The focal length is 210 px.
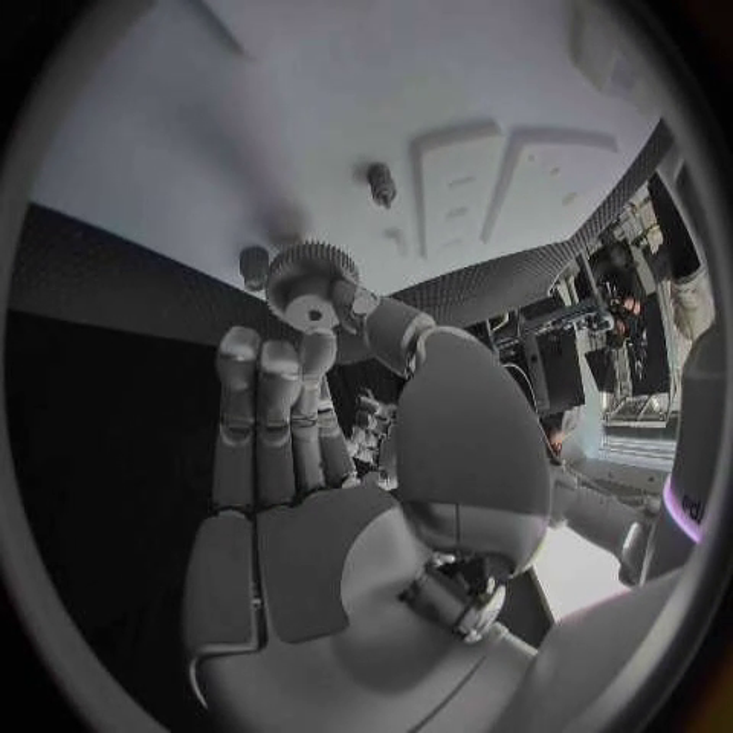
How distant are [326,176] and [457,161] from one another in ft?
0.242

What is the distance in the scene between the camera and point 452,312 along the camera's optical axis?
0.404 m

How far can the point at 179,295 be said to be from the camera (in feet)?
0.450

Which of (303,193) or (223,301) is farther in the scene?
(223,301)

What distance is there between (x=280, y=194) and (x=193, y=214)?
0.052 m

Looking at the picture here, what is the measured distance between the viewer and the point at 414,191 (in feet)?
0.369

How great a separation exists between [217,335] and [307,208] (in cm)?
20.7

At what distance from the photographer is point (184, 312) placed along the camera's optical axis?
162mm

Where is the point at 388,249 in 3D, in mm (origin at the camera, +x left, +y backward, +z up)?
(-25, -169, 83)

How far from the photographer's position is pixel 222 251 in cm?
11.6

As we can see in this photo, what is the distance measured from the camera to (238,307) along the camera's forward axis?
0.195 m

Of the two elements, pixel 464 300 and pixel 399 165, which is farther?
pixel 464 300

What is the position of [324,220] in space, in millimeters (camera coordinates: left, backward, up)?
(24, -123, 78)

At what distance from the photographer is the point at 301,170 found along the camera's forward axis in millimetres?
85

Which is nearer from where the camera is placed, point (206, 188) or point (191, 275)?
point (206, 188)

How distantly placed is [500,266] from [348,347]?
326 mm

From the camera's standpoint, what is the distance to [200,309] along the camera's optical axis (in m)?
0.170
